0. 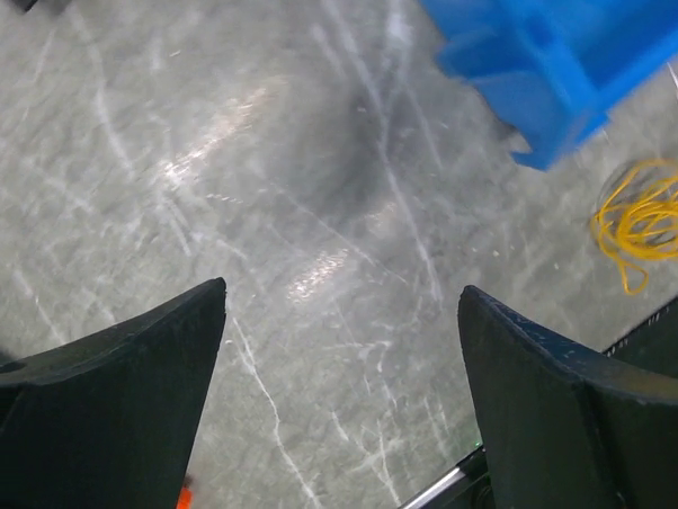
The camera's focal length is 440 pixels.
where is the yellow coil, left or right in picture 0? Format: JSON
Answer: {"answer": "right"}
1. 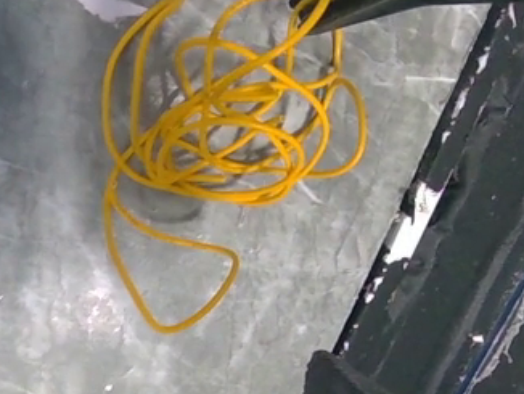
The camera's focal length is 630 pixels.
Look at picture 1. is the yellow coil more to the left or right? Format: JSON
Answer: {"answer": "left"}
